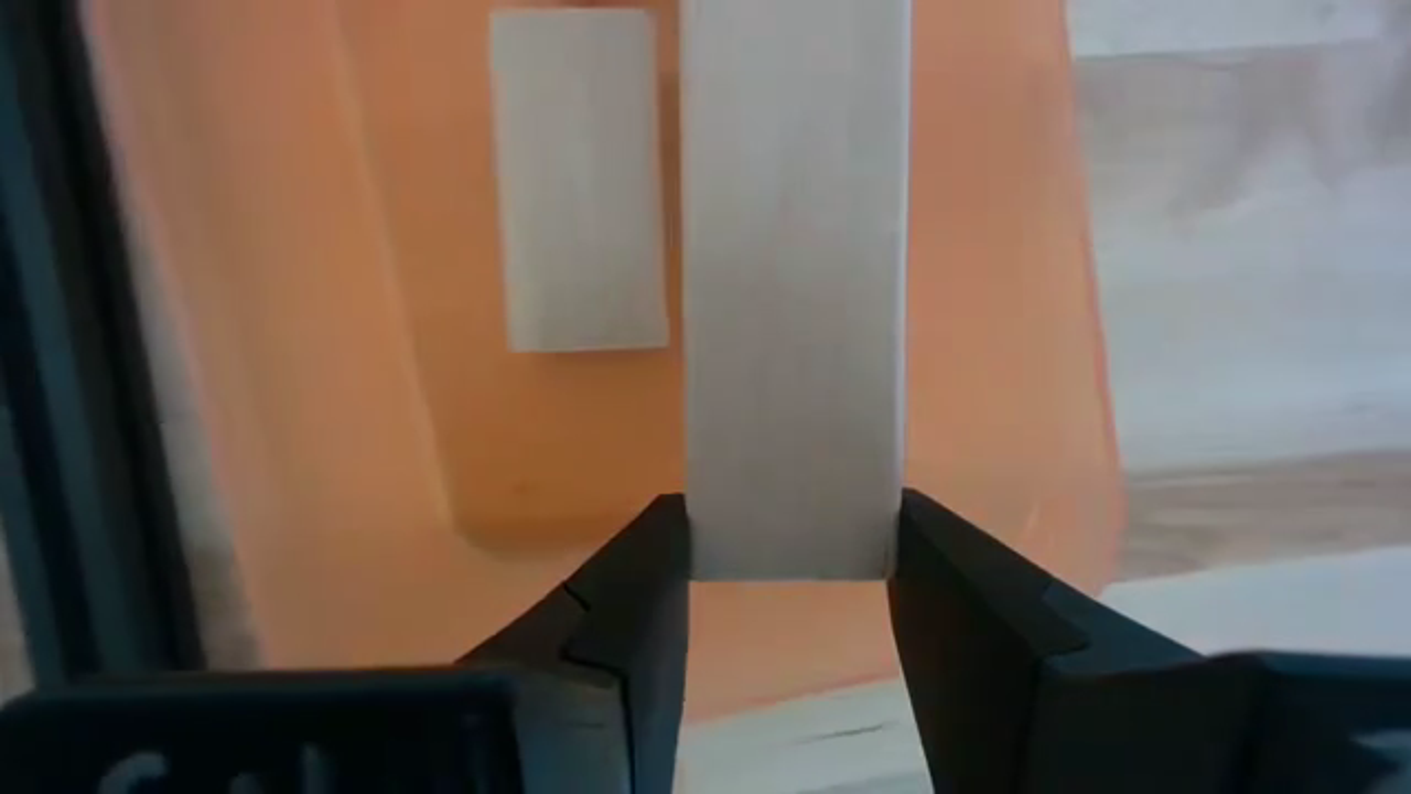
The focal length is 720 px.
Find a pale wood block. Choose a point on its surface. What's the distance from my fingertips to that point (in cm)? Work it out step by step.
Where the fingertips would meet: pixel (778, 530), depth ≈ 11.0 cm
Pale wood block: pixel (569, 54), depth ≈ 12.8 cm
Forward = object depth − fingertip depth = 12.8 − 11.0 = 1.8 cm
Right of the fingertips ≈ -3.6 cm
Down from the fingertips ≈ -8.2 cm
Straight-line distance = √(forward² + right² + down²) = √(1.8² + (-3.6)² + (-8.2)²) = 9.1 cm
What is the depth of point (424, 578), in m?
0.167
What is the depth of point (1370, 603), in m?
0.195
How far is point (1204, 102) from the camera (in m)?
0.175
